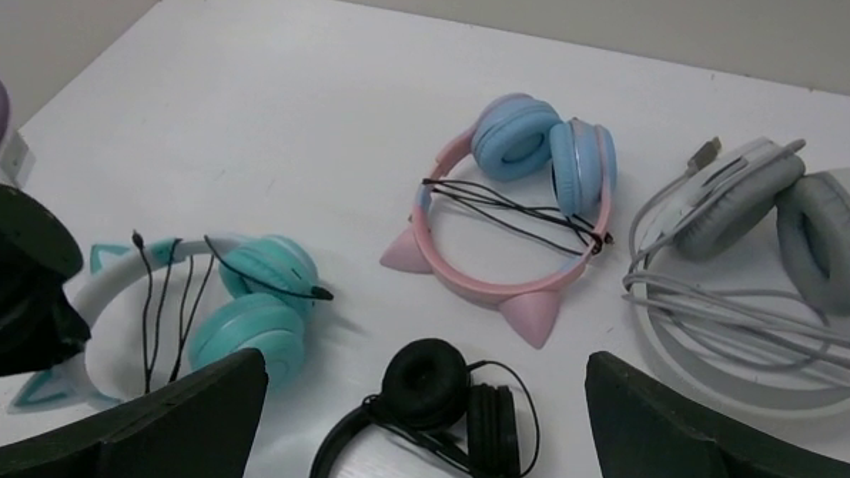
1. Is the grey headset seen at column 753, row 196 positioned less than 23 centimeters from the arm's fingertips? Reply YES or NO.
NO
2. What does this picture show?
Several pairs of headphones in different colours, with their cables, lie on a white surface in front of a dark gripper.
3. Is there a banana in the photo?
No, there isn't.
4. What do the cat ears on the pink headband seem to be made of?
Plastic
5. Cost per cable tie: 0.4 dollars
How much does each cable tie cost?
0.4 dollars
